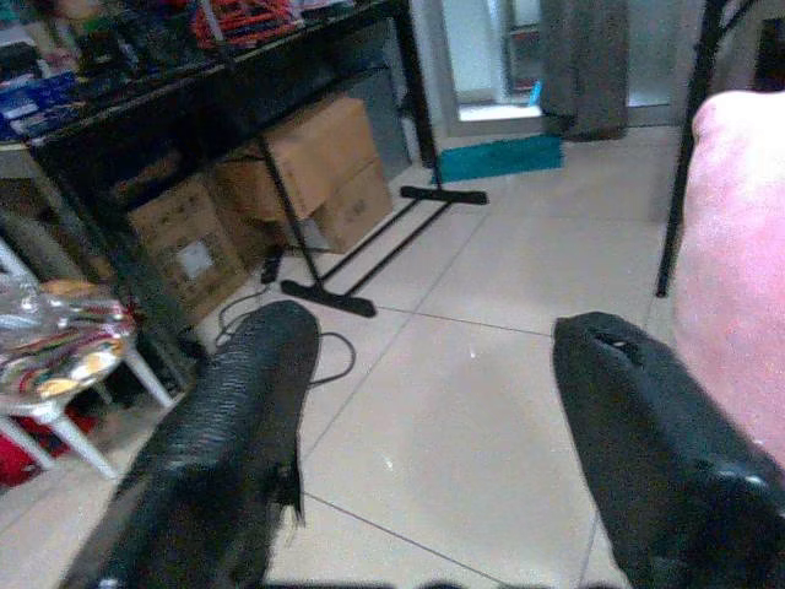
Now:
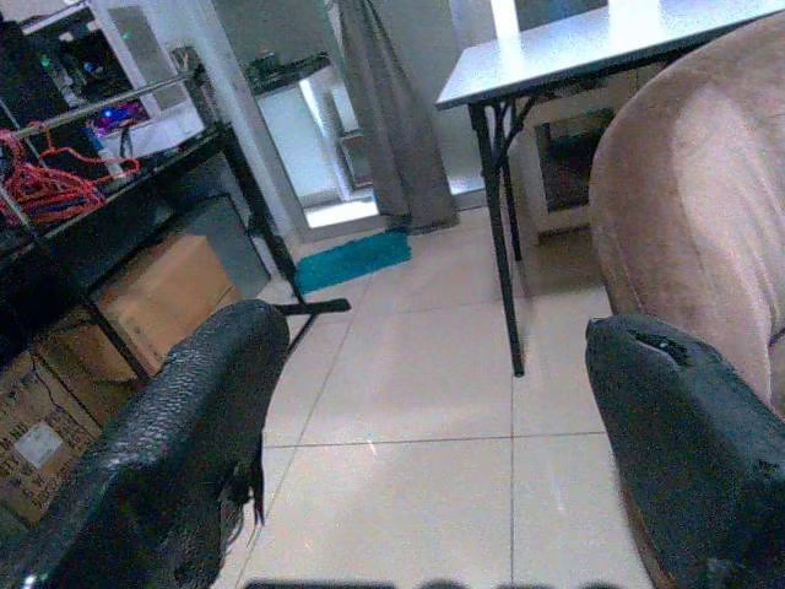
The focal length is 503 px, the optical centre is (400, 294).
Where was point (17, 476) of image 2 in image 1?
[177, 280]
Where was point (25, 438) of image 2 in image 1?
[185, 251]
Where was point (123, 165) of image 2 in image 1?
[302, 12]
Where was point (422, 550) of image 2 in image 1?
[522, 427]
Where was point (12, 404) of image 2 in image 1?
[181, 218]
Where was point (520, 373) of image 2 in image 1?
[662, 294]
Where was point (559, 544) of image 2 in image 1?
hidden
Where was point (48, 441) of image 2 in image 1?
[202, 259]
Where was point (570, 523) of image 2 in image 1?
hidden
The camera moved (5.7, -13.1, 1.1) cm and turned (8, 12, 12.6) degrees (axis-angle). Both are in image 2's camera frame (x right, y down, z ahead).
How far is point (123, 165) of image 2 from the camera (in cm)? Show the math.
In image 1: (302, 12)
Lens distortion: small
With the camera's turn undone = (302, 12) rotated by (-8, -12, -12.6) degrees = (143, 120)
Parallax in y = 120 - 165 = -45 px
Pixels from centre = 120 - 294 = -174 px
Depth = (focal length * move down - pixels from centre * move ahead) / parallax = (503 * (-13.1) - (-174) * 1.1) / (-45) = (-6589.3 - (-191.4)) / (-45) = -6397.9 / (-45) = 142.2 cm
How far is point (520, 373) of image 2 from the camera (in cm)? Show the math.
In image 1: (662, 294)
Lens distortion: small
With the camera's turn undone = (662, 294) rotated by (-8, -12, -12.6) degrees = (542, 320)
Parallax in y = 320 - 373 = -53 px
Pixels from centre = 320 - 294 = 26 px
Depth = (focal length * move down - pixels from centre * move ahead) / parallax = (503 * (-13.1) - 26 * 1.1) / (-53) = (-6589.3 - 28.6) / (-53) = -6617.9 / (-53) = 124.9 cm
